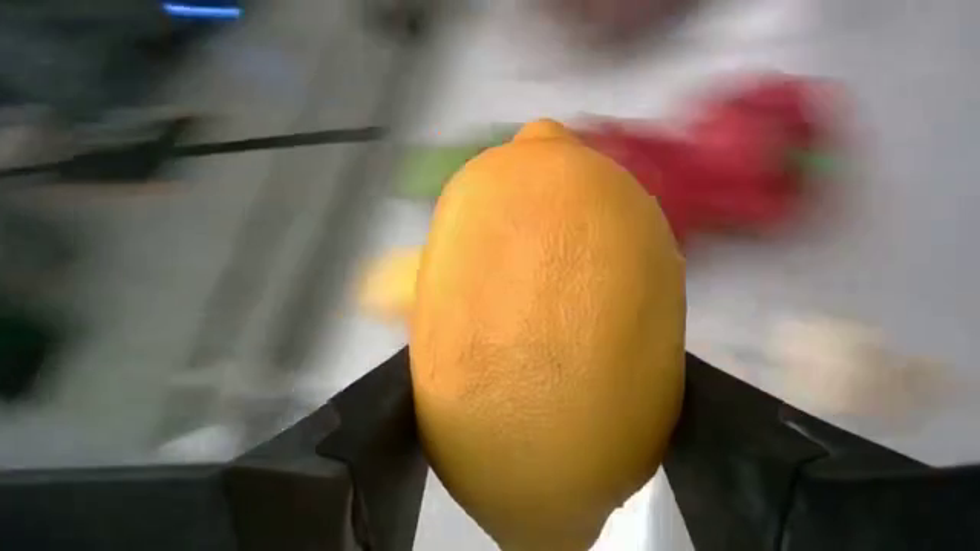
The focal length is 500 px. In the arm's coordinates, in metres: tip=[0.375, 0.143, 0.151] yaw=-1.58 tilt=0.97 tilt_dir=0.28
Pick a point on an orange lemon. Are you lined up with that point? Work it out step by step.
Orange lemon: at (550, 337)
Spot straight below the gripper: (540, 367)
Offset right in the image: about 0.012 m
Offset up in the image: about -0.010 m (as if seen from straight overhead; perspective puts the point's pixel above the landing spot)
Image right, in the arm's axes = (cos(yaw), sin(yaw)) = (cos(-1.58), sin(-1.58)) = (-0.009, -1.000)
Image up, in the arm's axes = (-sin(yaw), cos(yaw)) = (1.000, -0.009)
Move = offset right * image right + offset up * image up = 0.012 * (-0.009, -1.000) + (-0.010) * (1.000, -0.009) = (-0.010, -0.012) m
New position = tip + move = (0.375, 0.143) + (-0.010, -0.012) = (0.365, 0.131) m
Length of the move = sqrt((-0.010)^2 + (-0.012)^2) = 0.016 m
Lined up (within 0.02 m)? 0.016 < 0.02, so yes
